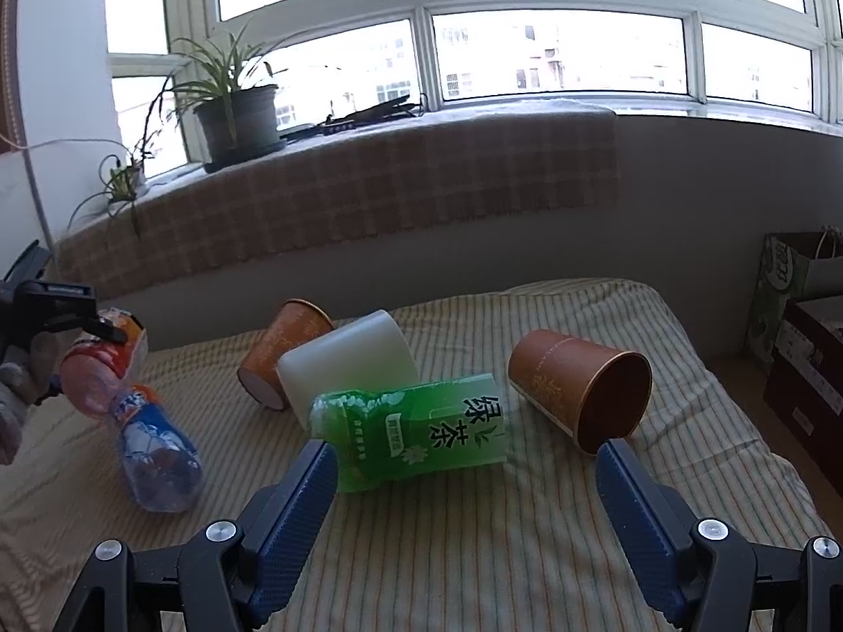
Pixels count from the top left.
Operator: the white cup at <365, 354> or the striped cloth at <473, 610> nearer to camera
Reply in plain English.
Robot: The striped cloth.
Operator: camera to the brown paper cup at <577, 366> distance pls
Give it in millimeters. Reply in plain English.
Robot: It's about 252 mm away.
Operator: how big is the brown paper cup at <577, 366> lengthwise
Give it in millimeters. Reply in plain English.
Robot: That's around 99 mm.
